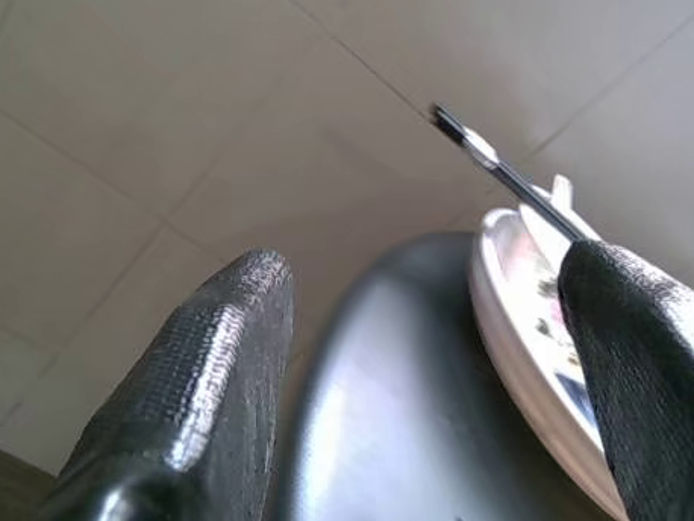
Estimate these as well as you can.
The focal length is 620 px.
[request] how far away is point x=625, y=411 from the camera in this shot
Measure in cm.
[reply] 7.6
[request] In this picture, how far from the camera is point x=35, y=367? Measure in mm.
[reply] 840
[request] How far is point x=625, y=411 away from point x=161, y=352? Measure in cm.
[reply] 5.6
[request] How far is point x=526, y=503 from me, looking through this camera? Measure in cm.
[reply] 27.1
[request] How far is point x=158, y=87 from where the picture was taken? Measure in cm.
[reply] 53.5
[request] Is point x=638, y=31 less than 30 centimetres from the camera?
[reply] nope
